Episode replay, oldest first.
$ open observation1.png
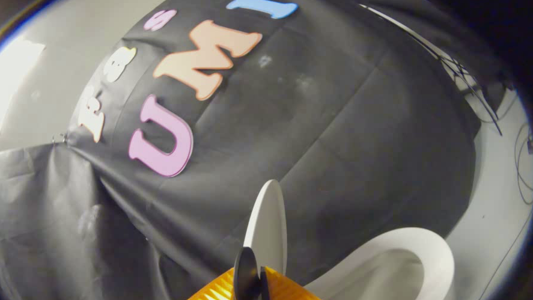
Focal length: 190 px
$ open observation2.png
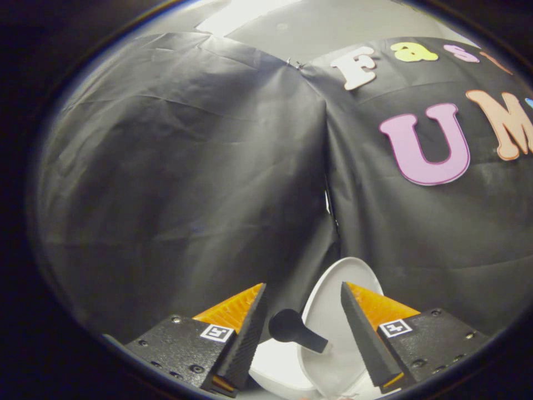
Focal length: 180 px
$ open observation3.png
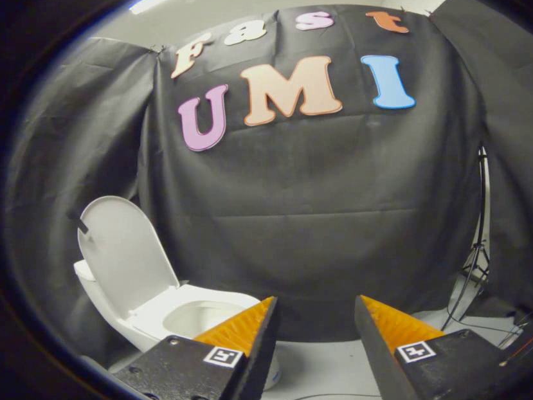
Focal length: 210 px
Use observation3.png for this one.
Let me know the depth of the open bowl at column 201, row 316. Approximately 25.8 inches
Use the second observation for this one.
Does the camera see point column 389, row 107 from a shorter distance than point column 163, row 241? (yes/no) No
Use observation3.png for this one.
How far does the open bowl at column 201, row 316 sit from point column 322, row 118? Approximately 37.7 inches
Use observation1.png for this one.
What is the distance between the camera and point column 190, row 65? Approximately 25.8 inches
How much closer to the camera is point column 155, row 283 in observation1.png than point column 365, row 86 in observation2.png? 7.4 inches
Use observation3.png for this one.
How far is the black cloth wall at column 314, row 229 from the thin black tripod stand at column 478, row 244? Approximately 31.1 inches
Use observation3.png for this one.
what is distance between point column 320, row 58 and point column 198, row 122 Approximately 24.0 inches
